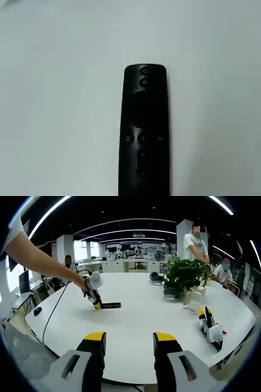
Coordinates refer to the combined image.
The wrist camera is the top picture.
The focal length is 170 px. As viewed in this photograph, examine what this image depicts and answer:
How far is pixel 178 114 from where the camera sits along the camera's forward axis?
0.464 ft

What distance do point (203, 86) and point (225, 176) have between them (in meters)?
0.083

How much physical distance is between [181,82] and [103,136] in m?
0.085

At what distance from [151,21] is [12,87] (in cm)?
19.5

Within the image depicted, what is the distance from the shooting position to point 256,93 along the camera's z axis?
13.8 centimetres

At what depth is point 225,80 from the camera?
0.149 metres

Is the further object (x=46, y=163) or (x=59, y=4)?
(x=59, y=4)

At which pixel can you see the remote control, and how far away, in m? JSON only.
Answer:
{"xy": [144, 155], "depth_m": 0.110}

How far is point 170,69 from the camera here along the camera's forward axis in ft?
0.529

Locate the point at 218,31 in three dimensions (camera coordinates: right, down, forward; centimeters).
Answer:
(10.3, -8.3, 17.7)

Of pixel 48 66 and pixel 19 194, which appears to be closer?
pixel 19 194

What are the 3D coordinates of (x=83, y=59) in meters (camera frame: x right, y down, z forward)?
(-0.052, -0.043, 0.184)

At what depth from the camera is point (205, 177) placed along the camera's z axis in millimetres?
116

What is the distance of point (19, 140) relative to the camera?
0.507 ft

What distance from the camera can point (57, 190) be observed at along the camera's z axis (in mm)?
128

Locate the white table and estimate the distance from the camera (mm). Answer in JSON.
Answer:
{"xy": [242, 87], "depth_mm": 143}

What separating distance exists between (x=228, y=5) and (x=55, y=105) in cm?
26.4

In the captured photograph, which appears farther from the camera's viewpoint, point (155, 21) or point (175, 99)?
point (155, 21)

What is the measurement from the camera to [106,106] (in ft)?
0.507
